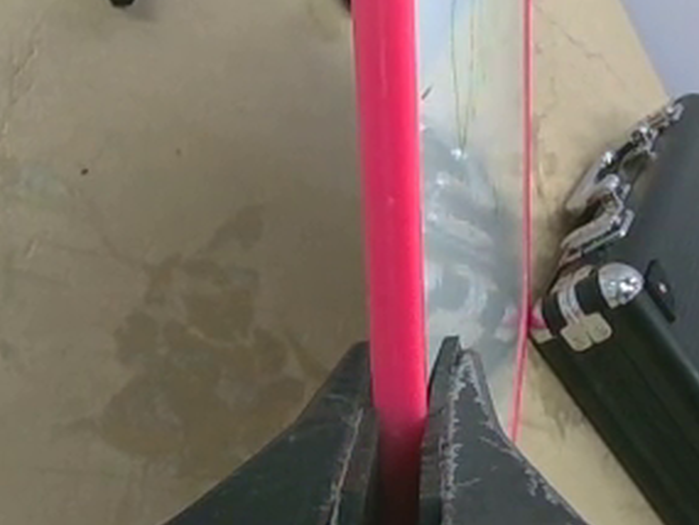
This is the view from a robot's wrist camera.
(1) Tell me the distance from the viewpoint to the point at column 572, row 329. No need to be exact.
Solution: about 44 cm
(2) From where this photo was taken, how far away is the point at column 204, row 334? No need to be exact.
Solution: about 32 cm
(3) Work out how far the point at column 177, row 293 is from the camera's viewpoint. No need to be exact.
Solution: about 32 cm
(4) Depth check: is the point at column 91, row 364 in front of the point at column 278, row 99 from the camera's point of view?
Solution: yes
